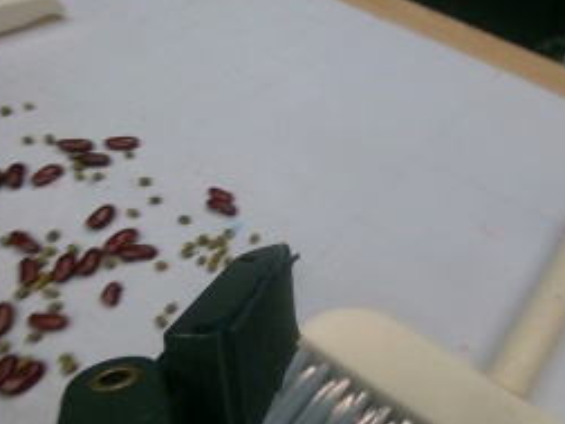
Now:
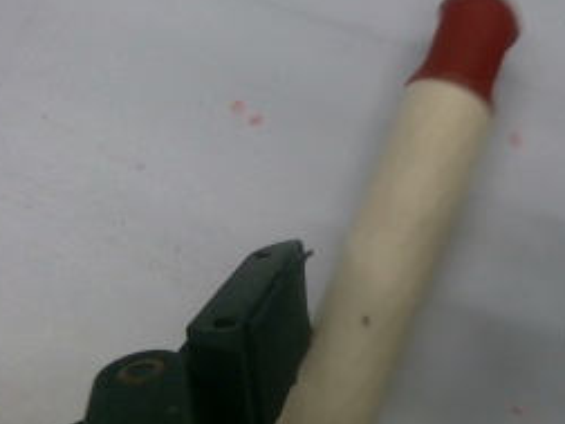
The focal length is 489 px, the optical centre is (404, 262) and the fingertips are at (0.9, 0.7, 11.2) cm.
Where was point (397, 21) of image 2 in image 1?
[555, 214]
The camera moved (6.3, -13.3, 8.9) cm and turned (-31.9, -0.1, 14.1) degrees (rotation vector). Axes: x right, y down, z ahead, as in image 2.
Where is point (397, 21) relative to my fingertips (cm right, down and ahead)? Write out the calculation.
In image 1: (555, 214)
Lens distortion: small
With the camera's turn undone = (555, 214) rotated by (31.9, 0.1, -14.1) degrees = (537, -163)
Disparity in y = -163 - 21 = -184 px
Pixels from centre = -163 - 262 = -425 px
Depth = (focal length * move down - pixels from centre * move ahead) / disparity = (489 * (-13.3) - (-425) * 8.9) / (-184) = (-6503.7 - (-3782.5)) / (-184) = -2721.2 / (-184) = 14.8 cm
Right of the camera = (x - centre x) * depth / focal length = (397 - 404) * 14.8 / 489 = -0.2 cm
Down from the camera = (y - centre y) * depth / focal length = (21 - 262) * 14.8 / 489 = -7.3 cm
From the fingertips = (right, down, depth) - fingertips = (-0.2, -7.3, 14.8) - (0.9, 0.7, 11.2) = (-1.1, -8.0, 3.6) cm
Is that point where the fingertips would close? no
